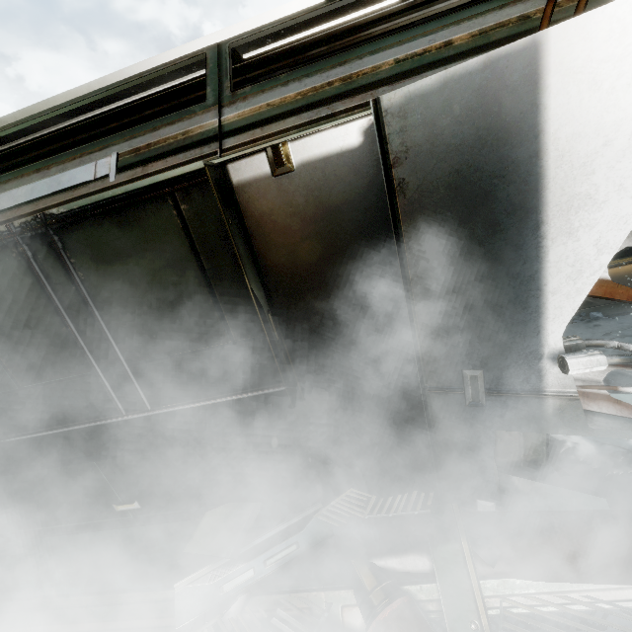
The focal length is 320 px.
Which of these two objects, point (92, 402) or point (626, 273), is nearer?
point (92, 402)

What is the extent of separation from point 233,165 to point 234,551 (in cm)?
263

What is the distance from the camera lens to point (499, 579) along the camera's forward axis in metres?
1.92

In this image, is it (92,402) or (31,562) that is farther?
(31,562)

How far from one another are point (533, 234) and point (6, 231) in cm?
292

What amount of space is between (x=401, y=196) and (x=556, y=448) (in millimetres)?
2408

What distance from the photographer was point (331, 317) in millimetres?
2238

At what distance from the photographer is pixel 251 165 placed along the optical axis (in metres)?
1.91

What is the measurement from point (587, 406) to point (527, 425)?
0.33 metres

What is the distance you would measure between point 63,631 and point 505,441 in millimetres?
3660

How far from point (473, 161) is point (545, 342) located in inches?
37.5

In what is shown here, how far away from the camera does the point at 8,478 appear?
2834 mm

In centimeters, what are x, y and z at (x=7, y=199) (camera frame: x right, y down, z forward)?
(-228, -86, 234)

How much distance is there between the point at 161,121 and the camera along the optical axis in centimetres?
224

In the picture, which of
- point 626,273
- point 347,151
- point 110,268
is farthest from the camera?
point 626,273

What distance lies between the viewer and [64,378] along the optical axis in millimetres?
2346

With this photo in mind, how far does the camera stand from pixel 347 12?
11.1 feet

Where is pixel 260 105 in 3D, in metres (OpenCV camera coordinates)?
(-0.36, -1.37, 2.05)

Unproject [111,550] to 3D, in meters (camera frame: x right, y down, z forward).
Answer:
(-1.82, 2.09, 2.81)

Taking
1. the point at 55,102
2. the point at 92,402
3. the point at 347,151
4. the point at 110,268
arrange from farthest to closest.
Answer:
the point at 55,102
the point at 92,402
the point at 110,268
the point at 347,151

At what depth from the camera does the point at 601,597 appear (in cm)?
179

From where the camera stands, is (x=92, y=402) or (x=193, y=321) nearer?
(x=193, y=321)

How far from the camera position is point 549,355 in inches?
63.1
